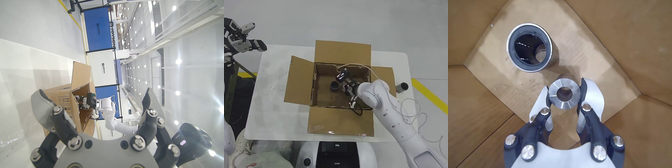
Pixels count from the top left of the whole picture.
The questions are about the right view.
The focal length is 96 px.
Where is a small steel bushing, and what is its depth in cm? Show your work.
Location: (555, 100)
Opposite edges: (557, 78), (572, 107)
Size in the image = sqrt((572 - 557)^2 + (107 - 78)^2) = 33 px
Physical size: about 3.7 cm
Depth = focal length * physical size / size in the image = 96 * 3.7 / 33 = 10.8 cm
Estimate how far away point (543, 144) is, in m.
0.07
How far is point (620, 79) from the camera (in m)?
0.17
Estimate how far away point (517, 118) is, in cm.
19.2
